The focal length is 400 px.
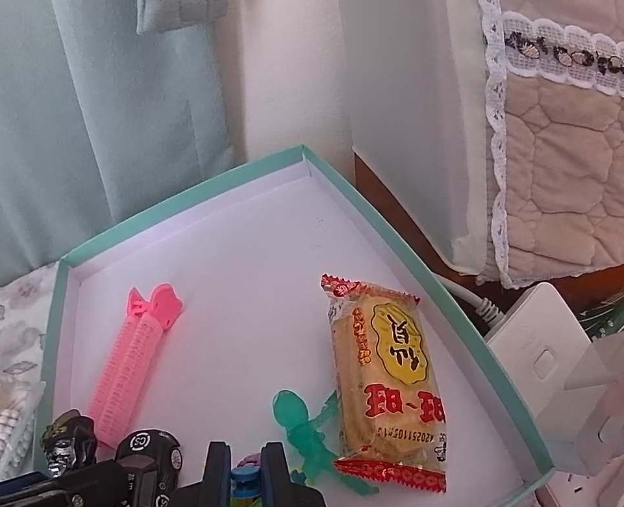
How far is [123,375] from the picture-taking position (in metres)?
0.193

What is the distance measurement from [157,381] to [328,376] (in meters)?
0.100

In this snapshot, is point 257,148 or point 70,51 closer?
point 70,51

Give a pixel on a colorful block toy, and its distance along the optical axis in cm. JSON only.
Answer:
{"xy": [245, 476], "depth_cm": 10.3}

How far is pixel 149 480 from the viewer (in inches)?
5.64

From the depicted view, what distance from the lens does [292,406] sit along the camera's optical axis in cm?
16.1

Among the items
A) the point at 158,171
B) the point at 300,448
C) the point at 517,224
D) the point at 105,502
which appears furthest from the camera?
the point at 158,171

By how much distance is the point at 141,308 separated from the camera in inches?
9.00

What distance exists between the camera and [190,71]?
30.2cm

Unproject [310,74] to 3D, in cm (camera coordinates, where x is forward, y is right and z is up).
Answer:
(35.8, 0.5, 17.3)

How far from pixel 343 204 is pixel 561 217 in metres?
0.154

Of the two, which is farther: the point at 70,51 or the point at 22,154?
the point at 22,154

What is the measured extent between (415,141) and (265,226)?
0.417ft

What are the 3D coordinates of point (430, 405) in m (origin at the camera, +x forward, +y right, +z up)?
(0.153, 0.051, -0.060)

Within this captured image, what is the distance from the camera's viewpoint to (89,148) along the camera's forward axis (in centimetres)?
30.7

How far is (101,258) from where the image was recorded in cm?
31.0

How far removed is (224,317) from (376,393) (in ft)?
0.400

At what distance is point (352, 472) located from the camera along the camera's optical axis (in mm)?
128
